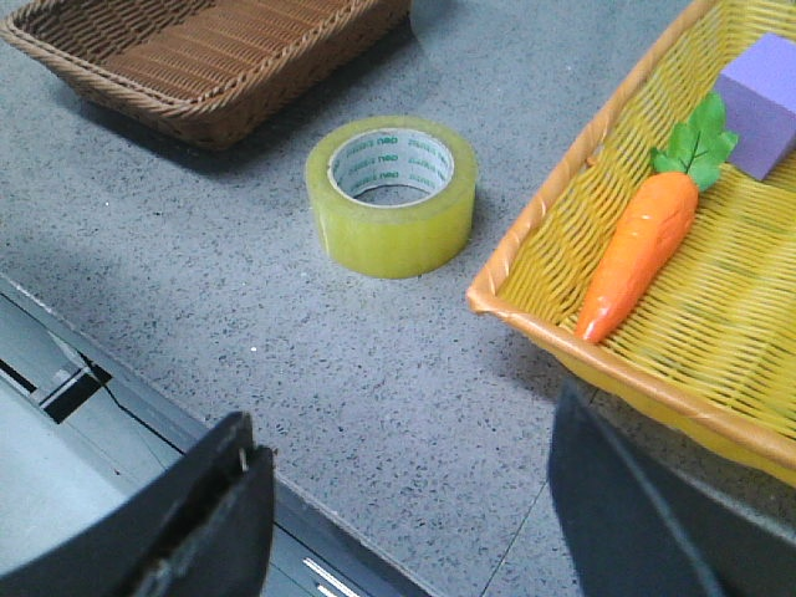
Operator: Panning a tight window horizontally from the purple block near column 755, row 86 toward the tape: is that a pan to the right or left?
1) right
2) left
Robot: 2)
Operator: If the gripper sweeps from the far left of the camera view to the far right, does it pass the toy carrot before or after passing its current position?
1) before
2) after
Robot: 2)
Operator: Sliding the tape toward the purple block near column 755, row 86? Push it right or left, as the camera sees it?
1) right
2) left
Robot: 1)
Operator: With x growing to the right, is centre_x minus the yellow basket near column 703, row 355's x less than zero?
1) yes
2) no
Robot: 1)
